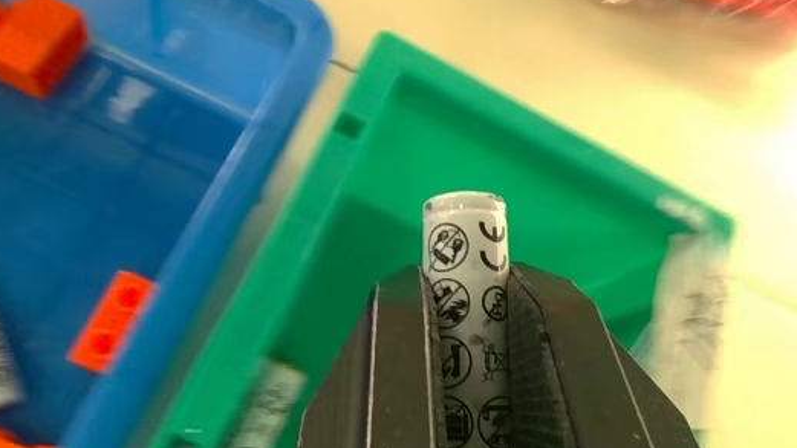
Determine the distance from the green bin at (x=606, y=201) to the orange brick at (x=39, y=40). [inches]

About 7.8in

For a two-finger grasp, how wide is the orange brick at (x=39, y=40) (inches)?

About 1.4in

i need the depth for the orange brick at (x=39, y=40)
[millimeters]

About 208mm

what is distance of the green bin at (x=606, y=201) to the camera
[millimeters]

About 179mm

